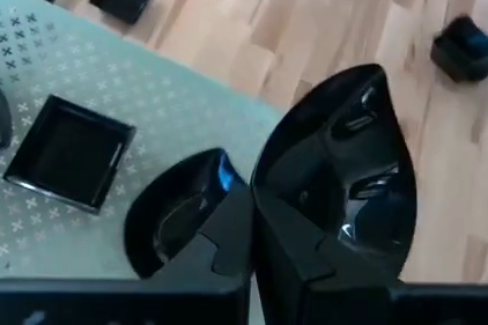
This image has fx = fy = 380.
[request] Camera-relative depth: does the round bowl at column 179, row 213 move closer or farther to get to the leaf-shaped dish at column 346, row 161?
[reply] closer
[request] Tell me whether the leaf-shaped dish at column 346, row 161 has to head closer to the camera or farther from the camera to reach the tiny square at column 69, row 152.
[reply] farther
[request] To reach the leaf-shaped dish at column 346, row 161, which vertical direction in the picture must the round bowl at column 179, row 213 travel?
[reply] up
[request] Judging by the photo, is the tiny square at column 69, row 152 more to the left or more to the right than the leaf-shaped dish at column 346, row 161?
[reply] left
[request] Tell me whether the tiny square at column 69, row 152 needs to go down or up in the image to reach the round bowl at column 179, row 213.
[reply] down
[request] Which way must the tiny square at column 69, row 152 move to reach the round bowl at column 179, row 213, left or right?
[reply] right
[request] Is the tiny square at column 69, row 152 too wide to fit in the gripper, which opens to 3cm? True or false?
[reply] True
